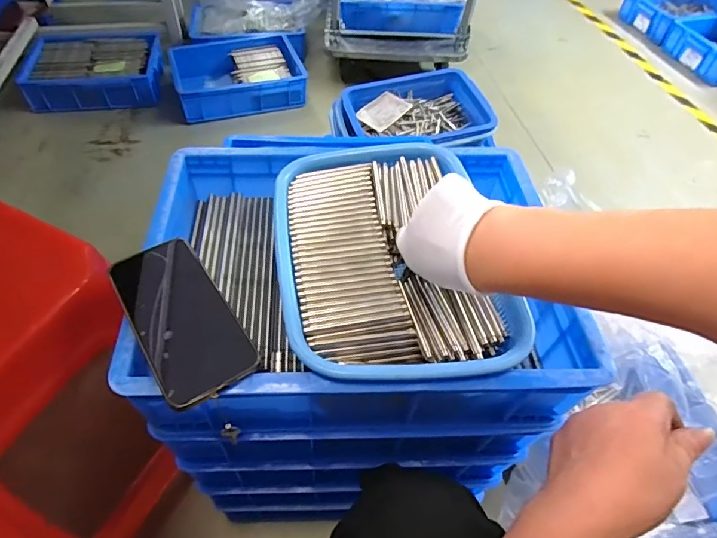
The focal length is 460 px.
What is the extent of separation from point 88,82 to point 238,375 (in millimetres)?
1409

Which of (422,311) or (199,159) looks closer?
(422,311)

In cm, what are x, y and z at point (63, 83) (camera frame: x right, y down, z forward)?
(-89.9, -56.4, 133.7)

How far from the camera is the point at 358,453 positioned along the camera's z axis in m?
0.51

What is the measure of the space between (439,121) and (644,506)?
2.950 feet

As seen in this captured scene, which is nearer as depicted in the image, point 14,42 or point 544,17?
point 14,42

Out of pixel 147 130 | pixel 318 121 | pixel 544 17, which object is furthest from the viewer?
pixel 544 17

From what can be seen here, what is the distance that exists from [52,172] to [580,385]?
4.506ft

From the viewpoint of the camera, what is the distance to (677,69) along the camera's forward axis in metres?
1.70

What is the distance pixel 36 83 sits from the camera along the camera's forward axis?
1.32 metres

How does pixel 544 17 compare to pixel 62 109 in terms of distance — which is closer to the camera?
pixel 62 109

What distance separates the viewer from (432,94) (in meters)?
1.16

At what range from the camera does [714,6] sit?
189.3cm

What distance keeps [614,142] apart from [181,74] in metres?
1.41

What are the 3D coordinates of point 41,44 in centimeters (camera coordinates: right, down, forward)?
(-107.4, -75.9, 148.4)

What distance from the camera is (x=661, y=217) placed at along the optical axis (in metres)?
0.28

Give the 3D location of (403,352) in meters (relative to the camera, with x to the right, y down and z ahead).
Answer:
(0.038, 0.072, 0.399)

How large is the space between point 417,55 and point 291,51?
409 mm

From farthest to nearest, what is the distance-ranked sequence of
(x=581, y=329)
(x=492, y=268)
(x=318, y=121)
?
(x=318, y=121)
(x=581, y=329)
(x=492, y=268)

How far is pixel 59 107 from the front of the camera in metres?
1.38

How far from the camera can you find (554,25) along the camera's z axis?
1.94 m

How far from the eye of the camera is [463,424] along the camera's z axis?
45.3cm

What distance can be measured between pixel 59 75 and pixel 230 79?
0.53 m
